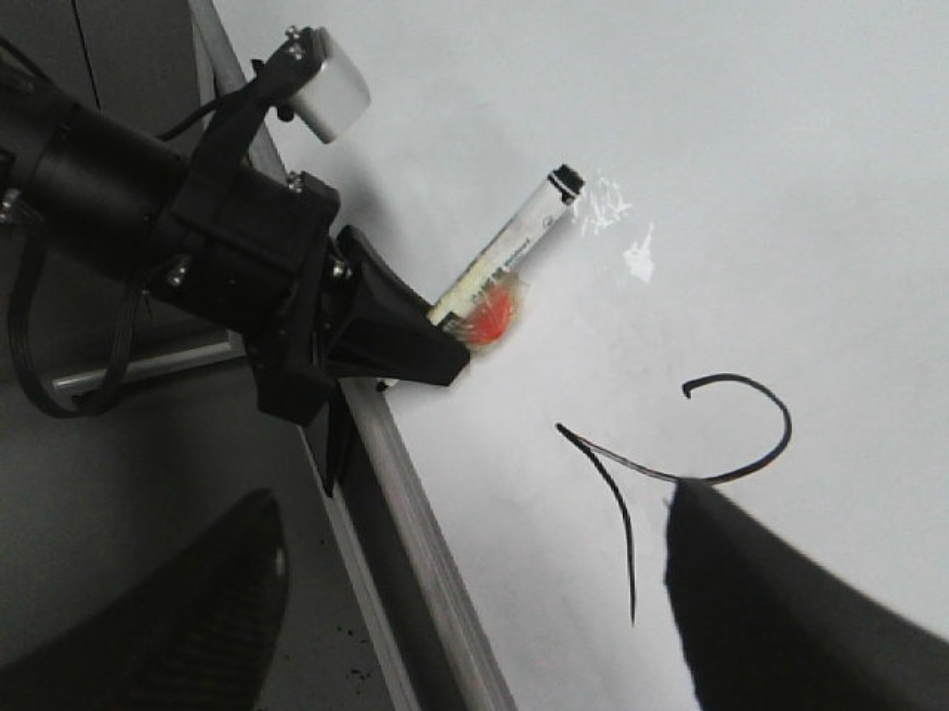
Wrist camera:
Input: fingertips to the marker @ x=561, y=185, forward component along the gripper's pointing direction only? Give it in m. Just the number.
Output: 0.219
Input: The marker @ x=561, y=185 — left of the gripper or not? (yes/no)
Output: No
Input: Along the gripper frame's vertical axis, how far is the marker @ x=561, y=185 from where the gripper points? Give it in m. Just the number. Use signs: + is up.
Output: 0.023
